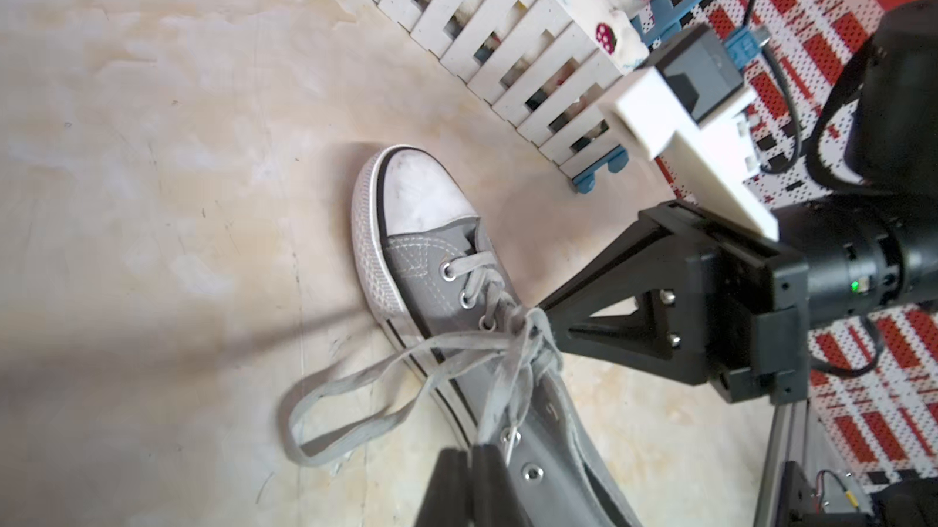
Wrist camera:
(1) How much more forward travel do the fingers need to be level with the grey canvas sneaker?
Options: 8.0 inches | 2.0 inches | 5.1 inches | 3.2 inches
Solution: 3.2 inches
